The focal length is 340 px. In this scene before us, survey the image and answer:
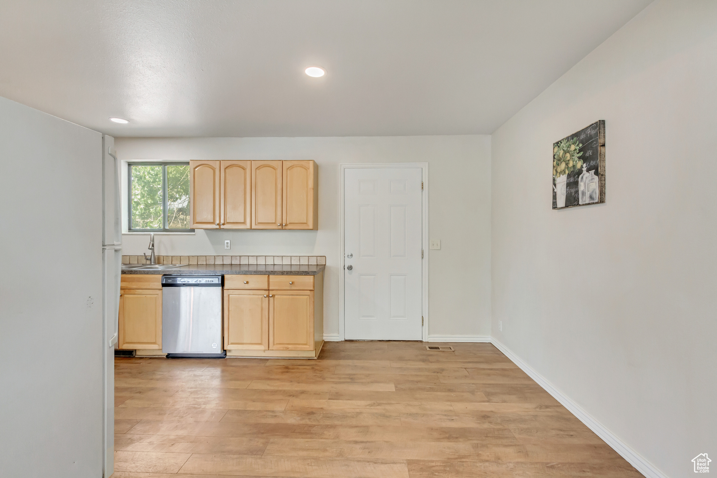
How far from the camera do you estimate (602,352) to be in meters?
2.09

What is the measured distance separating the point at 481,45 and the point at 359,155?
6.88 ft

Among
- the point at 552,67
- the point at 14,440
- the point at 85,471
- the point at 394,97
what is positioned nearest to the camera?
the point at 14,440

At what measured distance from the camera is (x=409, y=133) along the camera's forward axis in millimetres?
3912

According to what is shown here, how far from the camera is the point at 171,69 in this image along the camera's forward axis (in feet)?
7.86

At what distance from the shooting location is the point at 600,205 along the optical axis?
6.90 feet

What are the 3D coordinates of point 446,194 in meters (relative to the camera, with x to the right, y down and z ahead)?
(1.04, -0.52, 4.01)

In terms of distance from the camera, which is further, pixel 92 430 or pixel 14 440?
pixel 92 430

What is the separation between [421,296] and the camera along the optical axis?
13.2 ft

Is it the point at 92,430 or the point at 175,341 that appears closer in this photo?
the point at 92,430

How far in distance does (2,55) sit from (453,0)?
2.86 m

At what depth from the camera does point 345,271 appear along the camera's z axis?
4.04 metres

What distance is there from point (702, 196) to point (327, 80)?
2297mm

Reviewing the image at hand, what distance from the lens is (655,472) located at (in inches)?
66.9

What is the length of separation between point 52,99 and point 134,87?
0.94m

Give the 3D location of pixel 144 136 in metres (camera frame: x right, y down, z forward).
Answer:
(-2.57, -1.23, 4.05)

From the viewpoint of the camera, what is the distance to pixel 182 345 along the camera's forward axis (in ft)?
11.4

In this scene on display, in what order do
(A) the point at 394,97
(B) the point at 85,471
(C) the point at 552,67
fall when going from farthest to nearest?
1. (A) the point at 394,97
2. (C) the point at 552,67
3. (B) the point at 85,471

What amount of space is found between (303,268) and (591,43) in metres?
3.05

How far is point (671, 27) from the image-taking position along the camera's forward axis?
1628 millimetres

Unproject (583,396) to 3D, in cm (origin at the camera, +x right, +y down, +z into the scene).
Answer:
(152, 107, 228)

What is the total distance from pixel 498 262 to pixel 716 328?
92.3 inches

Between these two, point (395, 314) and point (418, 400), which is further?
point (395, 314)
